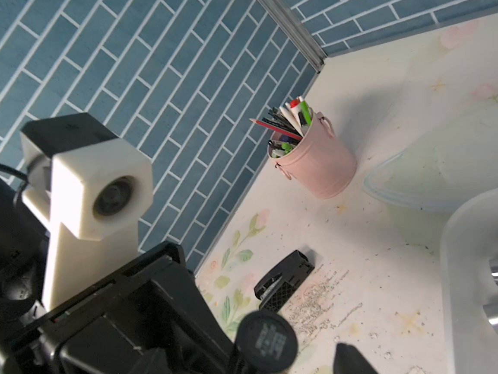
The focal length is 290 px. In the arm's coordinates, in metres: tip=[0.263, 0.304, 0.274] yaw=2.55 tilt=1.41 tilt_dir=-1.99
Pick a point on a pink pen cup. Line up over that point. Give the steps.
Pink pen cup: at (320, 162)
Spot straight below the gripper: (271, 371)
Gap right in the image: about -0.030 m (measured parallel to the ground, though from here the point appears right of the landing spot)
Gap up in the image: about 0.330 m
Image right, in the arm's axes = (cos(yaw), sin(yaw)) = (cos(2.55), sin(2.55)) = (-0.830, 0.558)
Image up, in the arm's axes = (-sin(yaw), cos(yaw)) = (-0.558, -0.830)
Move = gap right * image right + gap up * image up = -0.030 * (-0.830, 0.558) + 0.330 * (-0.558, -0.830) = (-0.159, -0.291) m
Target = tip + move = (0.263, 0.304) + (-0.159, -0.291) = (0.104, 0.013) m
Length of the move = sqrt((-0.159)^2 + (-0.291)^2) = 0.332 m
Lined up before the move (within 0.02 m)? 0.332 >= 0.02, so no
